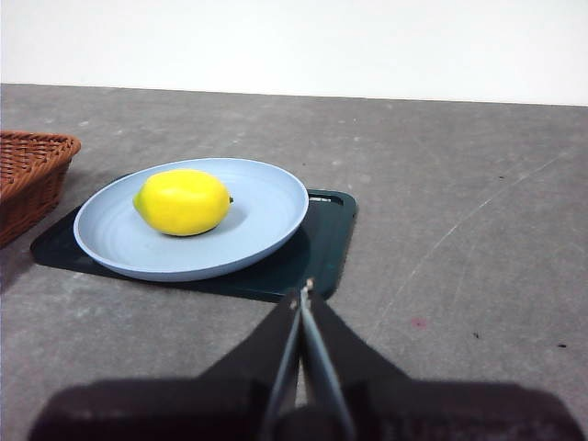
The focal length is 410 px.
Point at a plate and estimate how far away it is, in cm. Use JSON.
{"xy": [265, 231], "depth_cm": 36.4}
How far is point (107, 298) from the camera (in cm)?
31.2
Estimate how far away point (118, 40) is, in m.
0.764
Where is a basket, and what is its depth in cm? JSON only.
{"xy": [28, 180], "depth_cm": 35.1}
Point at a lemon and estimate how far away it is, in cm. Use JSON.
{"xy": [182, 200], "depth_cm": 33.4}
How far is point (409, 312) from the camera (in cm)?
29.4
